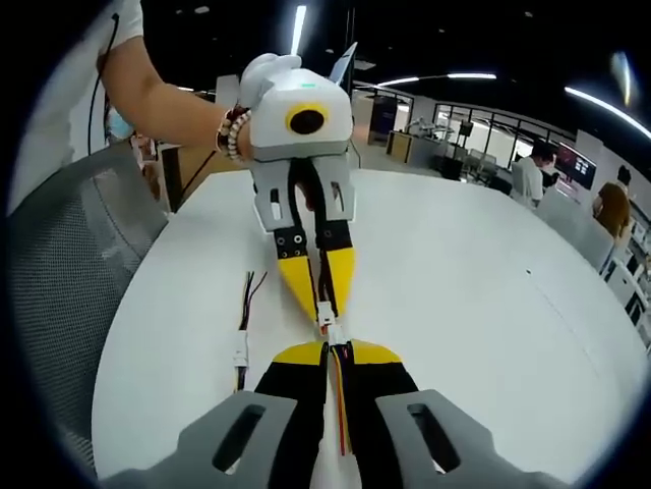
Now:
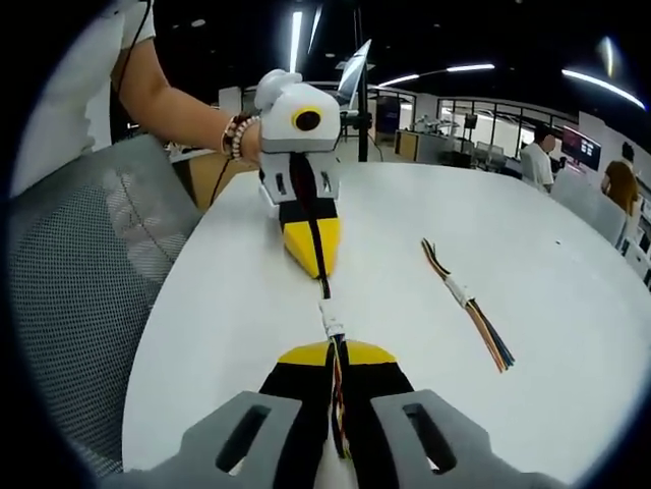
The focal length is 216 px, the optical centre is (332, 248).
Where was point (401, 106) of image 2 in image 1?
[398, 107]
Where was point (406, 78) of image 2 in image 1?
[405, 80]
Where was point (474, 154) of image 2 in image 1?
[466, 161]
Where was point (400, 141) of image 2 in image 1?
[392, 142]
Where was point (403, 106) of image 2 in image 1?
[400, 107]
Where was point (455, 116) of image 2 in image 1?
[451, 122]
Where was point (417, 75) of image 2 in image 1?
[417, 78]
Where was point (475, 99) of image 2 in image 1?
[473, 107]
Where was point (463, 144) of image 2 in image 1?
[456, 150]
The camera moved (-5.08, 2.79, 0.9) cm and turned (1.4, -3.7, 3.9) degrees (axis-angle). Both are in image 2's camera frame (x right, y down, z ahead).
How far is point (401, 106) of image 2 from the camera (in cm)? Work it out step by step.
Match in image 1: (398, 107)
Lens distortion: too large to triangulate
Depth by eye: about 497.7 cm
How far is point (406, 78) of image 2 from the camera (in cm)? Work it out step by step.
Match in image 1: (405, 80)
Lens distortion: too large to triangulate
Depth by eye: about 416.3 cm
